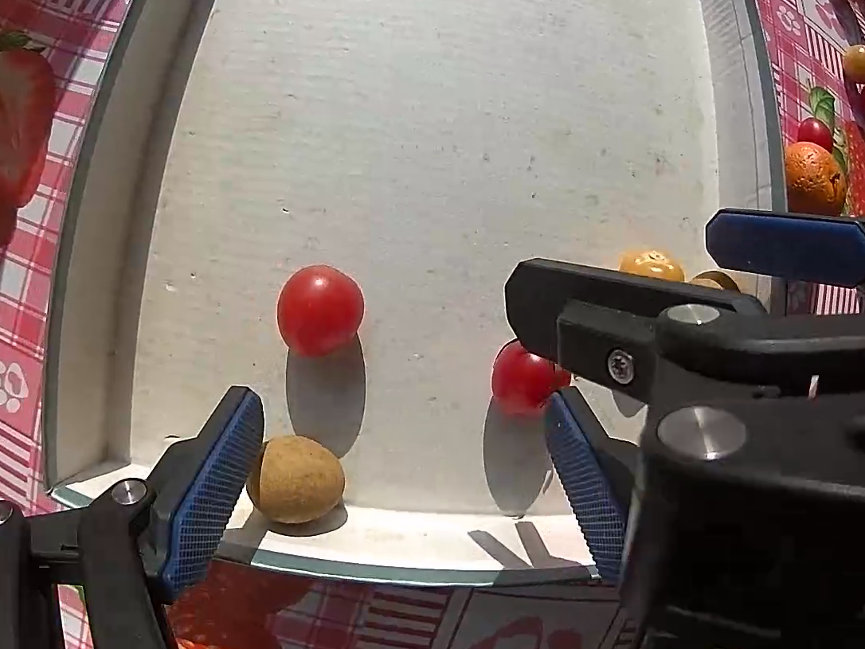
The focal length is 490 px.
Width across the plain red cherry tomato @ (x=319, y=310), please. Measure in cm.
2.2 centimetres
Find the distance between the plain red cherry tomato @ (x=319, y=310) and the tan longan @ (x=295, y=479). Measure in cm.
4.4 centimetres
